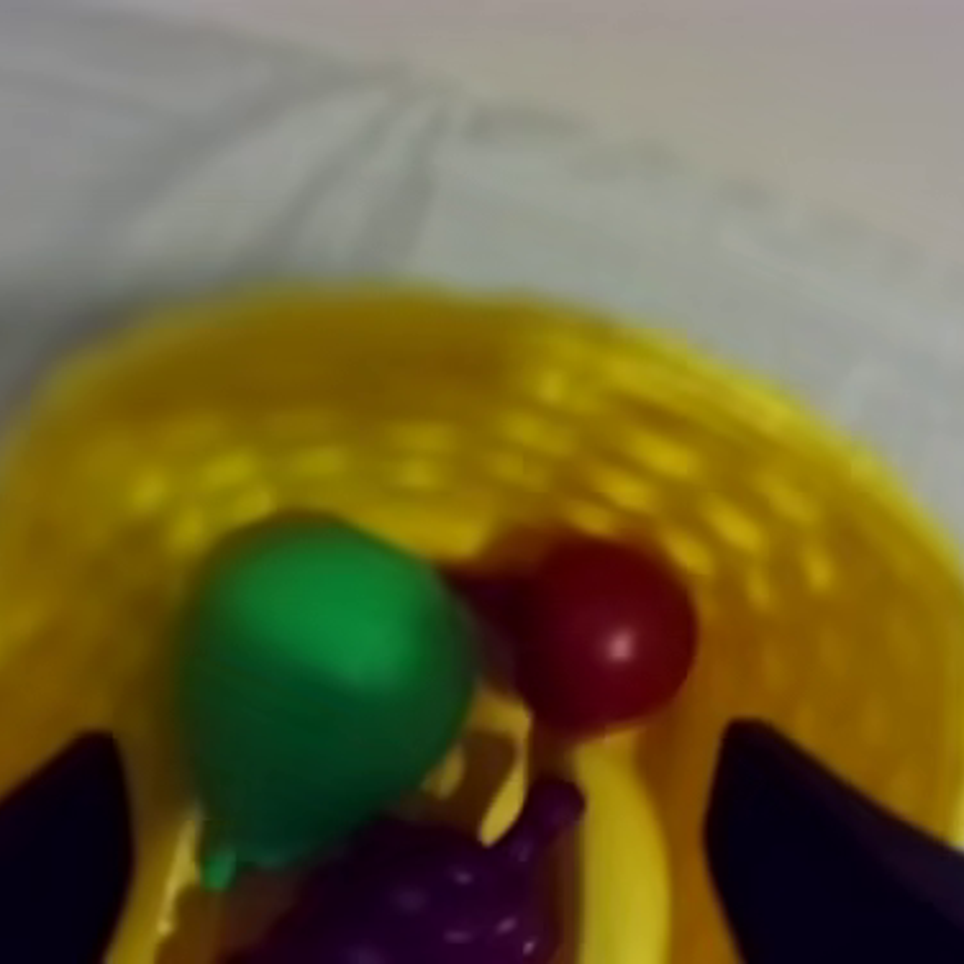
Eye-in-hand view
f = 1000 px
(1) From which side of the photo should a sideways-moving cover start so that the small red fruit located at (x=603, y=634) stays visible longer than the pear, left or right?
Solution: left
(2) Listing them right to left as the camera sees them, which should I name first, the small red fruit located at (x=603, y=634) or the pear?
Solution: the small red fruit
